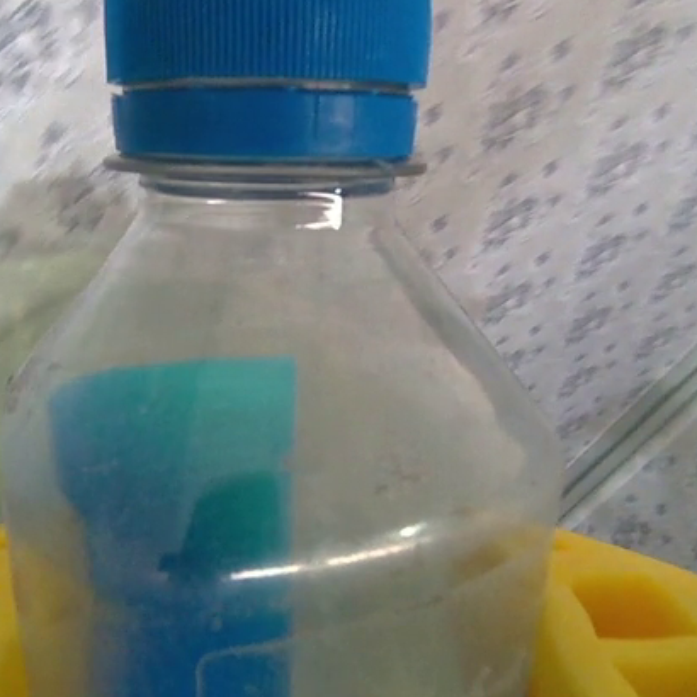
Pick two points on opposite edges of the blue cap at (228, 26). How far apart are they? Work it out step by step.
Actual size ≈ 3.5 cm
Opposite edges: (106, 26), (429, 26)
Apparent size = 429 - 106 = 323 px
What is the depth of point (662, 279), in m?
0.59
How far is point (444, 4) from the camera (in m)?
0.36
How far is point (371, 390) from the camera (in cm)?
6.6
